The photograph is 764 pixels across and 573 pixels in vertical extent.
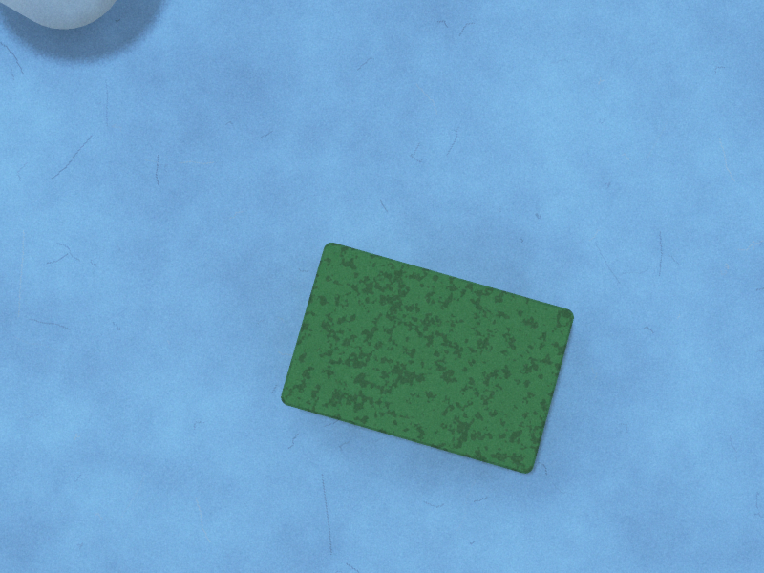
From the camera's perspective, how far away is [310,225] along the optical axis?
422mm

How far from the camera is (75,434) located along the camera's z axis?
41.6 cm

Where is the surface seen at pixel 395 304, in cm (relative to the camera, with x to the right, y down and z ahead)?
(0.5, 0.7, 38.6)

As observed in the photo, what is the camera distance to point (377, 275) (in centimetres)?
38.7

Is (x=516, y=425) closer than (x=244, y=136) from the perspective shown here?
Yes

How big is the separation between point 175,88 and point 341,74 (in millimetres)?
73

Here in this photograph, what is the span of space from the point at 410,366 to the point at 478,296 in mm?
39

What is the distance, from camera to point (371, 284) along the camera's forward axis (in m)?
0.39

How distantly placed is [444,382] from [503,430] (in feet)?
0.10

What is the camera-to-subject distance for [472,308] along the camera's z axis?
386 millimetres

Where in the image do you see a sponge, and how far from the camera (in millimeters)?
(428, 357), 384 millimeters

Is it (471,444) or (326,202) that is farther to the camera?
(326,202)

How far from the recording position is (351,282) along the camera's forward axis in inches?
15.21

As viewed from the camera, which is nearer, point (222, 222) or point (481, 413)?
point (481, 413)

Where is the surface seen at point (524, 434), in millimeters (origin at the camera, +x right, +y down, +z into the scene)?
(56, 58, 382)

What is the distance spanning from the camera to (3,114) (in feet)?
1.40

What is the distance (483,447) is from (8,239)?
0.728 ft

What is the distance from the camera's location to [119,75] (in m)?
0.43
